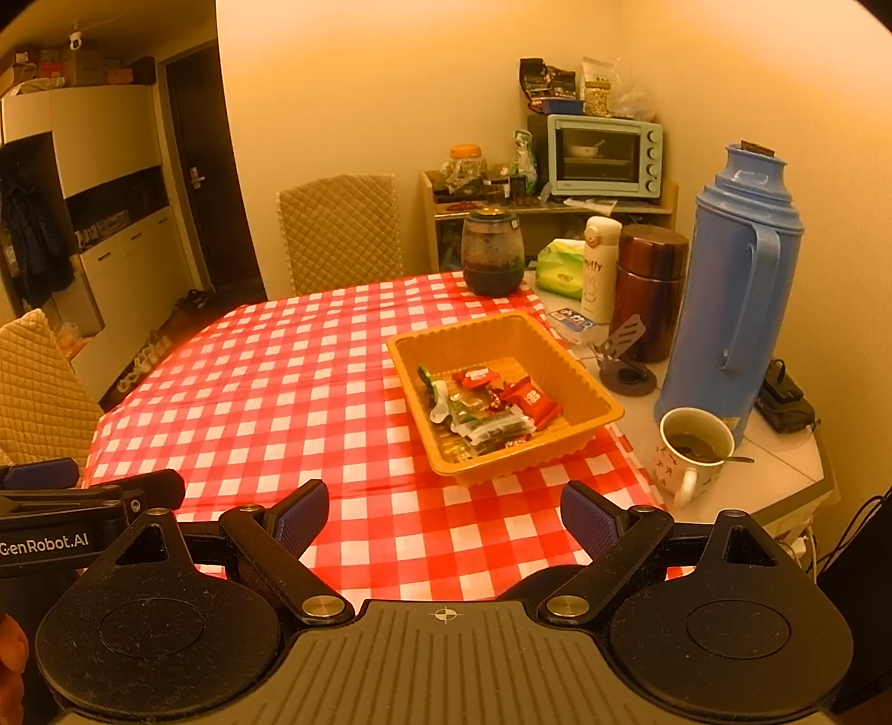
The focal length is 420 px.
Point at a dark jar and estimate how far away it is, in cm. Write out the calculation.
Location: (493, 252)
Edges: (460, 252), (524, 252)
Size in pixels = 524 - 460 = 64 px
Physical size ≈ 12.4 cm
Depth = focal length * physical size / size in pixels = 420 * 12.4 / 64 = 81.4 cm
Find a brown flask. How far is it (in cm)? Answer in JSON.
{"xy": [649, 290], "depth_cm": 53.8}
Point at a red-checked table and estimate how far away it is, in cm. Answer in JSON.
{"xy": [267, 385], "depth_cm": 62.9}
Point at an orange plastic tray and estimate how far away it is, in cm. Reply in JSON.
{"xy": [605, 403], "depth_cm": 43.8}
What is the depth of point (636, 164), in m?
1.23
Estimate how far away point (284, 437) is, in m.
0.53
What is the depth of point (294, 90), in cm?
122.7
